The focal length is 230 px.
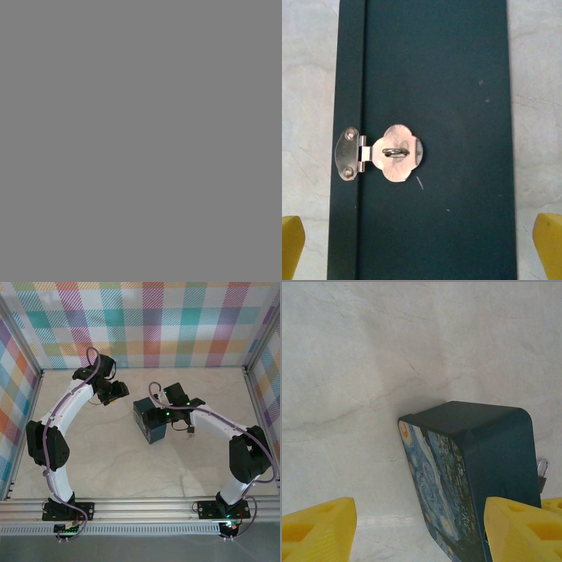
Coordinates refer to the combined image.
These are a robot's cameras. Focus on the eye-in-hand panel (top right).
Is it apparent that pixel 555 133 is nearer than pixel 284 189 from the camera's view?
Yes

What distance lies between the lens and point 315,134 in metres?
0.279

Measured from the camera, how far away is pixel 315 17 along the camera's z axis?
0.300 m

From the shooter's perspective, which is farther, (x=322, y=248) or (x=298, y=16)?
(x=298, y=16)

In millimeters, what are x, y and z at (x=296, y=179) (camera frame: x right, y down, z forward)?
(-159, 50, 284)

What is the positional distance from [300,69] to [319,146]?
0.371 feet

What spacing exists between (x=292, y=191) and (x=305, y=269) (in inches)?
3.71

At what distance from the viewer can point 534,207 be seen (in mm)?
184

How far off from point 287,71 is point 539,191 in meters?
0.336

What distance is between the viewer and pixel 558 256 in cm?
8.0

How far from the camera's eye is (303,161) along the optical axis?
28.2 centimetres

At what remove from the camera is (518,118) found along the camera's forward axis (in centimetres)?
19.6

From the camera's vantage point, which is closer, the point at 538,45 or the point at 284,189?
the point at 538,45

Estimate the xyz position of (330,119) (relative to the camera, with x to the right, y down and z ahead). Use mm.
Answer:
(-110, -24, 272)

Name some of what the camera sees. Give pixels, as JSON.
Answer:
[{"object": "tin", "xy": [463, 87]}]

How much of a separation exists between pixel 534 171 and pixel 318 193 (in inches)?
9.10

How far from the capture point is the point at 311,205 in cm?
27.1

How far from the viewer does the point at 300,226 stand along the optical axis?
0.294 feet
